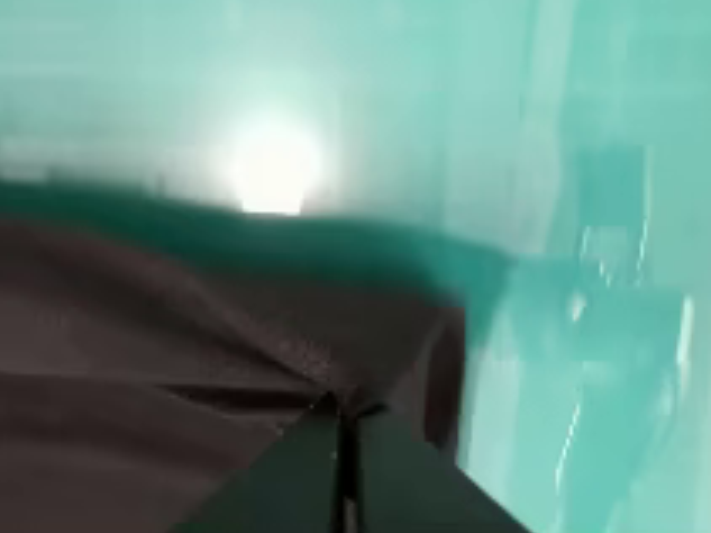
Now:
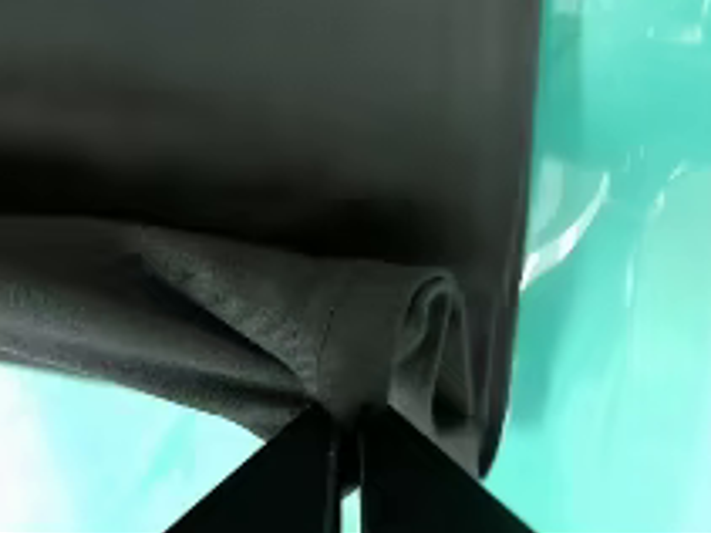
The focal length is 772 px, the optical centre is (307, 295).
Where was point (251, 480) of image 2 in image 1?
on the gripper
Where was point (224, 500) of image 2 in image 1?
on the gripper
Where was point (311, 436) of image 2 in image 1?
on the gripper
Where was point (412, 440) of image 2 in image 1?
on the gripper
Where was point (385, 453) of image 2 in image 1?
on the gripper
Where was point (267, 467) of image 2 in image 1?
on the gripper
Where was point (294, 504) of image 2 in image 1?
on the gripper
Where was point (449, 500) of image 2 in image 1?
on the gripper
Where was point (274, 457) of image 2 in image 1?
on the gripper
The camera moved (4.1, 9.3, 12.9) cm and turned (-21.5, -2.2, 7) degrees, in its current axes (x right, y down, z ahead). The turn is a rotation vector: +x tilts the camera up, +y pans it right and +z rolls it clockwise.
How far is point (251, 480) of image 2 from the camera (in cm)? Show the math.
Match in image 1: it moves with the camera, so can't triangulate
Estimated depth: about 12.0 cm
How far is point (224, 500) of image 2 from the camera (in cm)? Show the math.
Match in image 1: it moves with the camera, so can't triangulate
Estimated depth: about 11.2 cm
